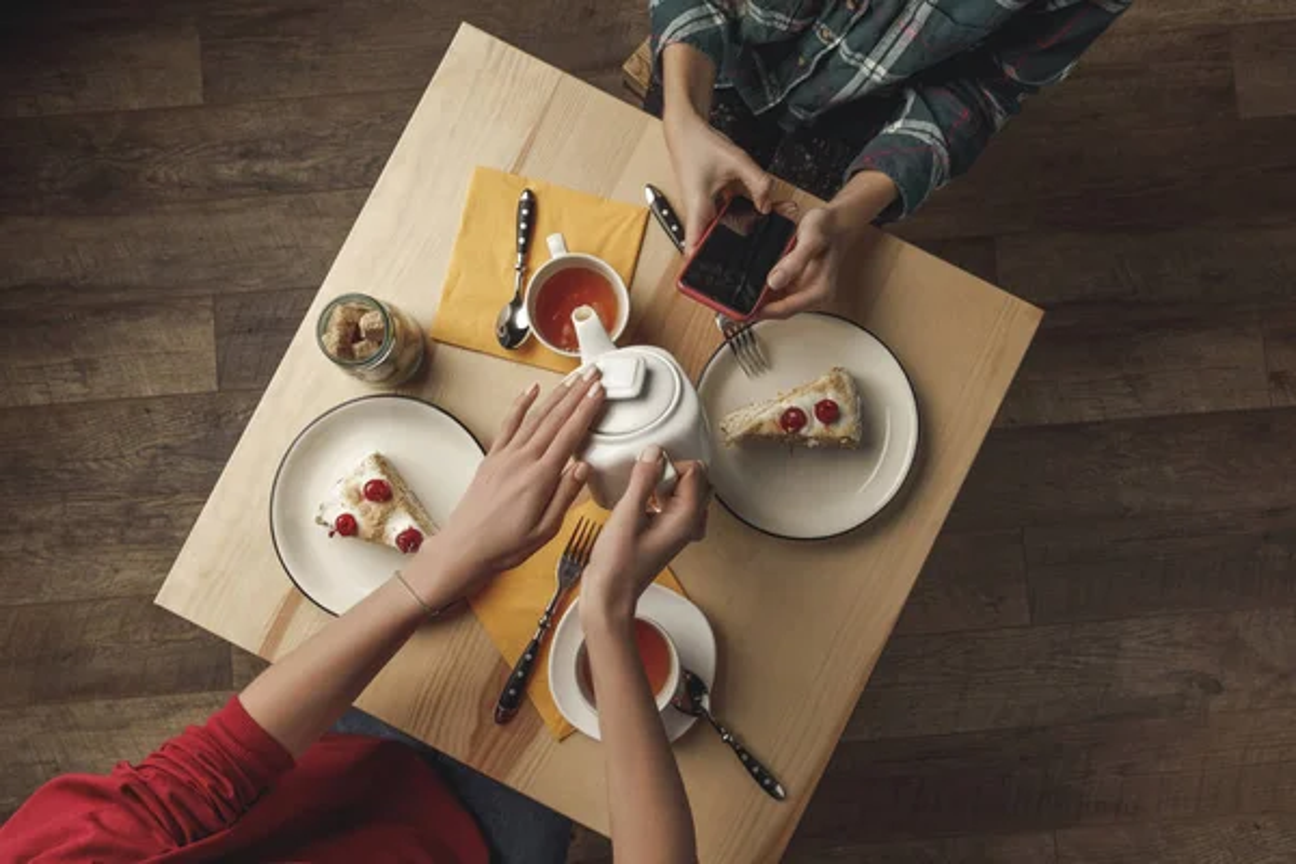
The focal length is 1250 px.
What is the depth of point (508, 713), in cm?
116.2
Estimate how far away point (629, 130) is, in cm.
123.4
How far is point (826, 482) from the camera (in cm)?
118.1
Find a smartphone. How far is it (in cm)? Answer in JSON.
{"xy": [737, 258], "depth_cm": 115.2}
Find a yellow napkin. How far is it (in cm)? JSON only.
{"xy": [528, 605], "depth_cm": 118.0}
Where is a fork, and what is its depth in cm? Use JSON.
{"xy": [560, 590], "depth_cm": 116.8}
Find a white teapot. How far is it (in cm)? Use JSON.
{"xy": [638, 411], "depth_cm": 101.7}
